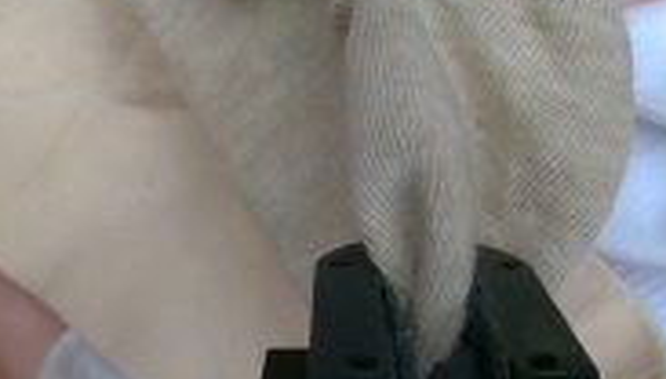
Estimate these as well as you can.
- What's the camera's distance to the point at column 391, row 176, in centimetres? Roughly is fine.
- 10 cm
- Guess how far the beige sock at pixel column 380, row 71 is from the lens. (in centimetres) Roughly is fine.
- 11 cm
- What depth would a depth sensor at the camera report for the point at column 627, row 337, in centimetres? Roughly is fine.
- 14 cm
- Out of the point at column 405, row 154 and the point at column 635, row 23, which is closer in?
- The point at column 405, row 154
